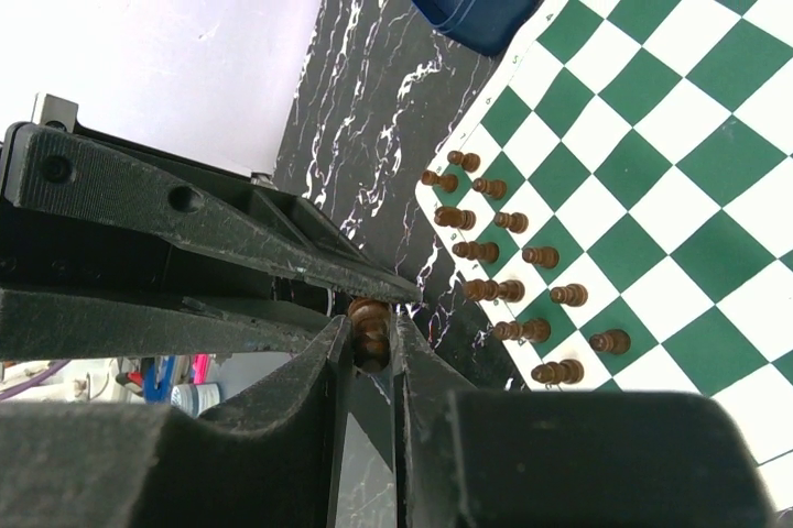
how far from the dark brown pawn at 608,341 are the gripper tips right now
187 mm
Tell me the distance between the camera and the board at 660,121.
283 mm
How far sideways must you move the gripper to be aligned with the board?
169 mm right
